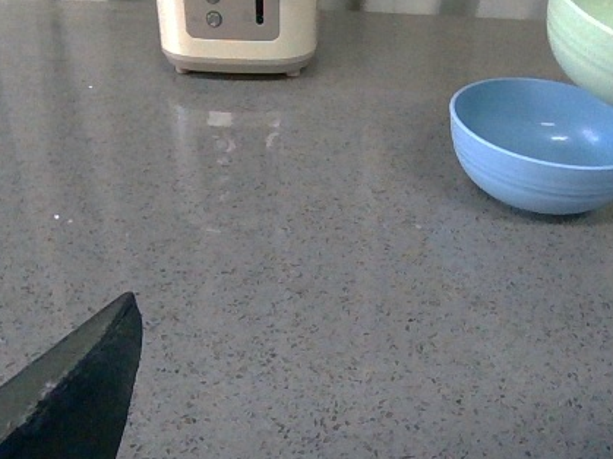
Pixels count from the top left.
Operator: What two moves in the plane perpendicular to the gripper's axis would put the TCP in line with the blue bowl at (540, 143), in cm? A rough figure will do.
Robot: 16 cm to the right, 12 cm down.
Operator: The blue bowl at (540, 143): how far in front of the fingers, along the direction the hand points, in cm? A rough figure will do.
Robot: 32 cm.
